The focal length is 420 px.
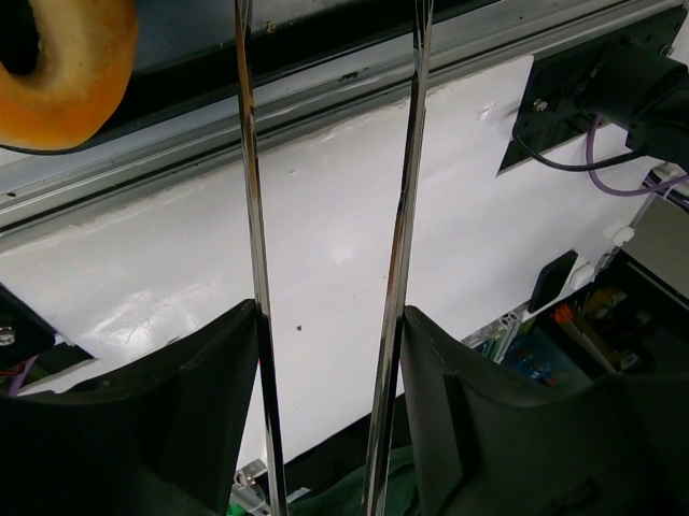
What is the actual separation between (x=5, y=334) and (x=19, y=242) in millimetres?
79

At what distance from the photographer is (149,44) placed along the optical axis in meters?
0.20

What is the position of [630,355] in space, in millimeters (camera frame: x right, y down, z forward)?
(2702, 884, 3956)

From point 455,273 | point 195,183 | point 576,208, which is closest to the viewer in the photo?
point 195,183

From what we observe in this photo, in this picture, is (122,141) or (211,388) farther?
(122,141)

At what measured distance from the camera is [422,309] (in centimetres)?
56.8

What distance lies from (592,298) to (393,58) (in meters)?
4.58

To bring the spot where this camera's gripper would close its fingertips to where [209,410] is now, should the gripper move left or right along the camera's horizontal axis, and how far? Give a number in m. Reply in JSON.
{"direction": "left", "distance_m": 0.025}

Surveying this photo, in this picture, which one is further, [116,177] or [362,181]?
[362,181]

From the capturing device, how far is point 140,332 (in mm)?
329

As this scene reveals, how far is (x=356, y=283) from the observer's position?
1.449ft

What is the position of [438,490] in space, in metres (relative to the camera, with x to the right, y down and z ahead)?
(0.019, 0.046, 0.084)

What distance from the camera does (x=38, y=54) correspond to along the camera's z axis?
156mm

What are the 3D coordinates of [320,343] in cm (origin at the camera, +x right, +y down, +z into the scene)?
(-2.8, 9.5, 49.1)

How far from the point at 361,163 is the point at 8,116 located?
21.8 centimetres

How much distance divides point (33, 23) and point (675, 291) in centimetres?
436.6

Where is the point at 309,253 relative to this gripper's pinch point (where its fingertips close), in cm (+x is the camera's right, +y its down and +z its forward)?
(-2.4, -2.4, 21.7)

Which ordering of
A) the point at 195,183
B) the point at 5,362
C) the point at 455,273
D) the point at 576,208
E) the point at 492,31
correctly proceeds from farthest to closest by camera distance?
the point at 576,208, the point at 455,273, the point at 492,31, the point at 5,362, the point at 195,183

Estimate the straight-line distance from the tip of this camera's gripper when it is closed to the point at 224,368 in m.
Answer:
0.05

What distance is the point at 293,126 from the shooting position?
0.28 metres

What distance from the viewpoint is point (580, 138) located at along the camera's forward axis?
1.534 feet

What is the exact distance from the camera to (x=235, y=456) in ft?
0.39

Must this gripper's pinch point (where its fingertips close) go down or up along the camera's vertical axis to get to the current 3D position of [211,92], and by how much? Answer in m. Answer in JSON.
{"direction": "up", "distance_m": 0.103}

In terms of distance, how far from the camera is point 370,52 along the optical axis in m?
0.28

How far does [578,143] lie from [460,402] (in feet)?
1.63

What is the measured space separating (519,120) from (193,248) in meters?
0.30

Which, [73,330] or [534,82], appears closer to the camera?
[73,330]
